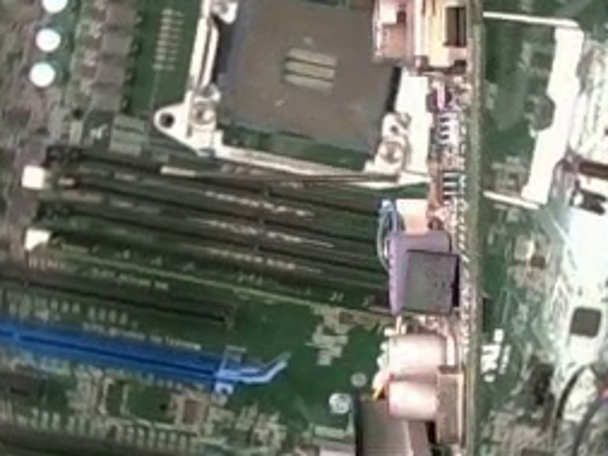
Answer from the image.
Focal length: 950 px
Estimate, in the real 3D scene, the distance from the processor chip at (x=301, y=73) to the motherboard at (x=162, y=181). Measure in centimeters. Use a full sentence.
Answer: A string stretched from the processor chip at (x=301, y=73) to the motherboard at (x=162, y=181) would measure 6.4 centimeters.
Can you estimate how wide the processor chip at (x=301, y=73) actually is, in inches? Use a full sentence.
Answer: The span of the processor chip at (x=301, y=73) from edge to edge is 2.4 inches.
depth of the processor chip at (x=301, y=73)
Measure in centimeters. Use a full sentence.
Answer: Measured from the camera, the processor chip at (x=301, y=73) is 34.2 centimeters away.
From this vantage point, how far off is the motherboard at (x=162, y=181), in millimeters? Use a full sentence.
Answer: In this image, the depth of the motherboard at (x=162, y=181) is roughly 345 millimeters.
